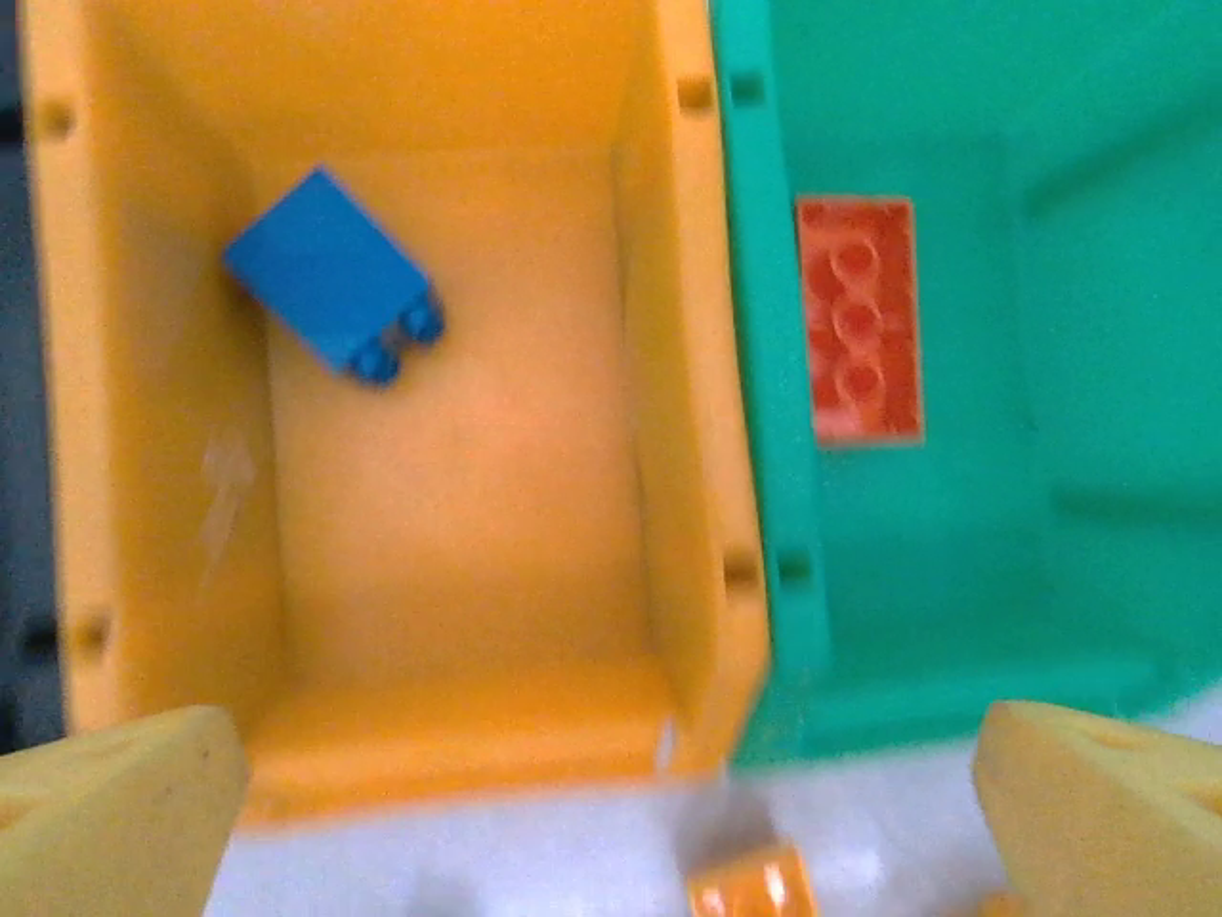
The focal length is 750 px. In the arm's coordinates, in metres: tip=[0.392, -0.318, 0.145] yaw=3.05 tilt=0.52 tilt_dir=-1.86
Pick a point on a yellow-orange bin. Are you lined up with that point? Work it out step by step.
Yellow-orange bin: at (459, 535)
Going straight down, the gripper lands at: (556, 611)
Error right in the picture ≈ -0.027 m
Error up in the picture ≈ 0.022 m
Picture right, in the arm's axes = (cos(yaw), sin(yaw)) = (cos(3.05), sin(3.05)) = (-0.996, 0.091)
Picture up, in the arm's axes = (-sin(yaw), cos(yaw)) = (-0.091, -0.996)
Move = error right × picture right + error up × picture up = -0.027 × (-0.996, 0.091) + 0.022 × (-0.091, -0.996) = (0.025, -0.024) m
Goal = tip + move = (0.392, -0.318) + (0.025, -0.024) = (0.417, -0.342) m
Length of the move = √(0.025² + (-0.024)²) = 0.035 m
Lined up (within 0.02 m)? 0.035 ≥ 0.02, so no
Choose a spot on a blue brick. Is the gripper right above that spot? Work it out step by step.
Blue brick: at (331, 270)
Going straight down, the gripper lands at: (556, 611)
Error right in the picture ≈ -0.054 m
Error up in the picture ≈ 0.084 m
Picture right, in the arm's axes = (cos(yaw), sin(yaw)) = (cos(3.05), sin(3.05)) = (-0.996, 0.091)
Picture up, in the arm's axes = (-sin(yaw), cos(yaw)) = (-0.091, -0.996)
Move = error right × picture right + error up × picture up = -0.054 × (-0.996, 0.091) + 0.084 × (-0.091, -0.996) = (0.046, -0.089) m
Goal = tip + move = (0.392, -0.318) + (0.046, -0.089) = (0.438, -0.407) m
Length of the move = √(0.046² + (-0.089)²) = 0.100 m
Lined up (within 0.02 m)? 0.100 ≥ 0.02, so no
